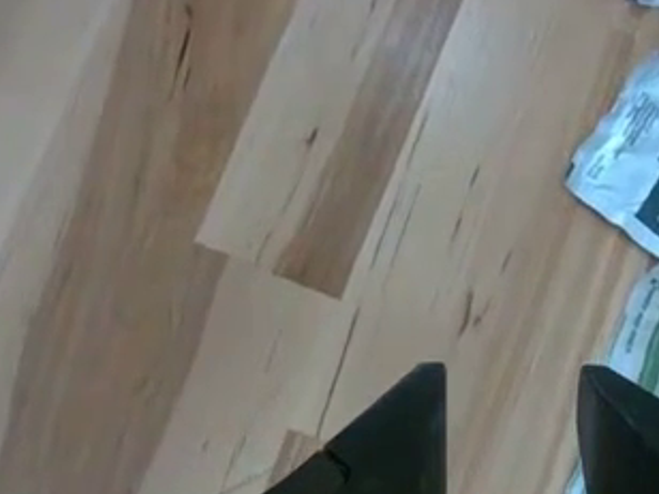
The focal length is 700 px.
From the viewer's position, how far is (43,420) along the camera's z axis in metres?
0.199

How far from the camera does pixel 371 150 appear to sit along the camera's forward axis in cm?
20.8

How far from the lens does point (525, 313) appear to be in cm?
20.8

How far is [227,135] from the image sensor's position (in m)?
0.206

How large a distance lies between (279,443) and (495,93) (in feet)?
0.405

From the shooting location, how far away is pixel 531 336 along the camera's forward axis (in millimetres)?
208

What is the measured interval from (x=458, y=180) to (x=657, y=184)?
6.5 cm

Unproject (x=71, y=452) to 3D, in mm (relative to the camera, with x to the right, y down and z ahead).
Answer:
(-69, 56, 199)

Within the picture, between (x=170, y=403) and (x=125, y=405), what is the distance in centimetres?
1.2

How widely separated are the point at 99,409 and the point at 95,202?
57 millimetres

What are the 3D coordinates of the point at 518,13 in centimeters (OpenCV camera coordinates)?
(5.9, -7.3, 21.2)

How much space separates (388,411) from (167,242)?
131mm

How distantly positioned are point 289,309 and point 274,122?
54 millimetres

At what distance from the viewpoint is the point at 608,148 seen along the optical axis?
0.687 feet

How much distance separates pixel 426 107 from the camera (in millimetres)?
209

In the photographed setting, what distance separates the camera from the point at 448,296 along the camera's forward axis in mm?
207

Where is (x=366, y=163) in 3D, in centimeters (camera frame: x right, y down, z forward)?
(1.2, -2.5, 20.8)

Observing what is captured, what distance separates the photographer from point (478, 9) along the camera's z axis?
0.212 meters
